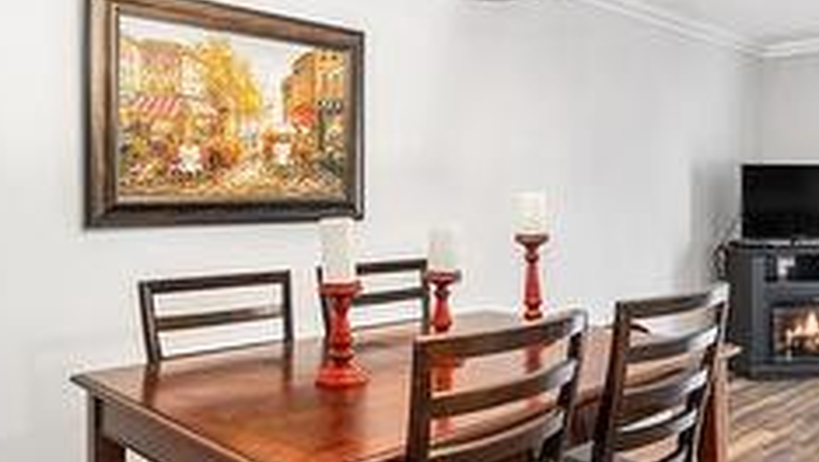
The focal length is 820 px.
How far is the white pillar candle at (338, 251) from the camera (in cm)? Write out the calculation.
Endpoints: (337, 217), (338, 284)
Physical span: about 15.6 cm
Apparent span = sqrt((338 - 337)^2 + (284 - 217)^2) = 67 px
Depth = focal length * physical span / apparent span = 820 * 15.6 / 67 = 190.9 cm
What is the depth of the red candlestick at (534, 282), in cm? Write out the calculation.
Endpoints: (531, 232), (531, 321)
Physical span: about 29.1 cm
Apparent span = 321 - 232 = 89 px
Depth = focal length * physical span / apparent span = 820 * 29.1 / 89 = 268.1 cm
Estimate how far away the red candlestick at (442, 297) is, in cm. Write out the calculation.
Endpoints: (442, 270), (442, 333)
Physical span: about 19.2 cm
Apparent span = 333 - 270 = 63 px
Depth = focal length * physical span / apparent span = 820 * 19.2 / 63 = 249.9 cm
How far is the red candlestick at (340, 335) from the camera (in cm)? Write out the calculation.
Endpoints: (340, 281), (340, 389)
Physical span: about 25.9 cm
Apparent span = 389 - 281 = 108 px
Depth = focal length * physical span / apparent span = 820 * 25.9 / 108 = 196.6 cm
